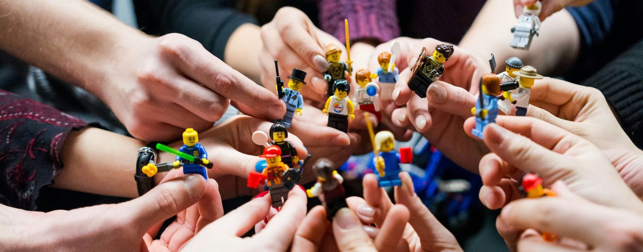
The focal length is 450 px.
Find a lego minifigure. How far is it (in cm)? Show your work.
Location: (536, 192)
Edge pixels: (528, 173), (553, 240)
Apparent size = √((553 - 528)² + (240 - 173)²) = 72 px
Actual size ≈ 4.2 cm
Distance = focal length · actual size / apparent size = 450 · 4.2 / 72 = 26.2 cm
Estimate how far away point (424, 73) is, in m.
0.36
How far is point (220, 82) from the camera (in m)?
0.36
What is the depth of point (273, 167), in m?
0.32
